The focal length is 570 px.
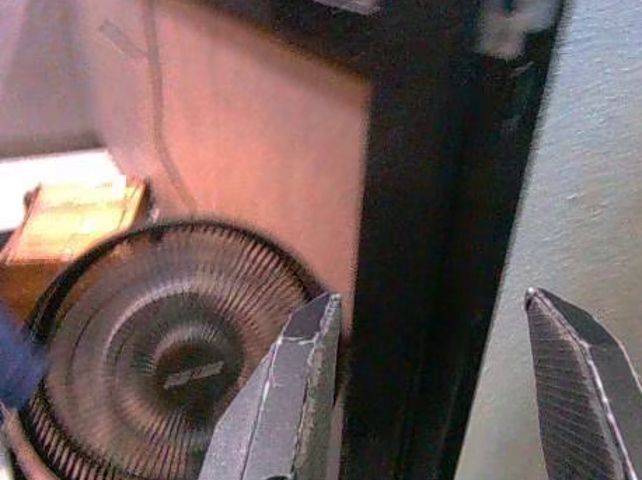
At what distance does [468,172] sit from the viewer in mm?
344

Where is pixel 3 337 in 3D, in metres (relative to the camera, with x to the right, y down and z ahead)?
(-0.172, 0.054, 0.325)

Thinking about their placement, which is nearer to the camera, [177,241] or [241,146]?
[177,241]

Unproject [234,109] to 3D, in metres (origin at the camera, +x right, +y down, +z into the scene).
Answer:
(-0.122, -0.187, 0.834)

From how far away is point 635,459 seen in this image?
0.212 feet

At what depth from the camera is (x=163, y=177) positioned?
123.7 cm

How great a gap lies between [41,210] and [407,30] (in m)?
1.198

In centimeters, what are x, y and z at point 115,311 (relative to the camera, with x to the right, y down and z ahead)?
(-20.9, 7.3, 60.4)

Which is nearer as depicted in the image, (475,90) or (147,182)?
(475,90)

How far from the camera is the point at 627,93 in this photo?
0.339 metres

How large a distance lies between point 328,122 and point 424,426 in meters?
0.315

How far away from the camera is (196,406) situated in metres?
0.626

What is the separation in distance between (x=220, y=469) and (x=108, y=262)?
1.850 ft

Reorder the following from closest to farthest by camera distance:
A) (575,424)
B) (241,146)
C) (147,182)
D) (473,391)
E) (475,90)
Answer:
(575,424) → (475,90) → (473,391) → (241,146) → (147,182)

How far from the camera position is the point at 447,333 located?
1.327 ft

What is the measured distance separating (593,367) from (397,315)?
35.6 centimetres

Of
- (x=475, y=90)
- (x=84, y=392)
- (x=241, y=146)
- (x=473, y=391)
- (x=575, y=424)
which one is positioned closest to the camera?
(x=575, y=424)

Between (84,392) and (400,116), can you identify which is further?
(84,392)

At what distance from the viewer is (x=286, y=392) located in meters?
0.080

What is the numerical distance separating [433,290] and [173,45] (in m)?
0.777

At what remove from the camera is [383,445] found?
0.493m

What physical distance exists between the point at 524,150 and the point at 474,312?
0.386ft

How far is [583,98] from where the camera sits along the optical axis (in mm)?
319
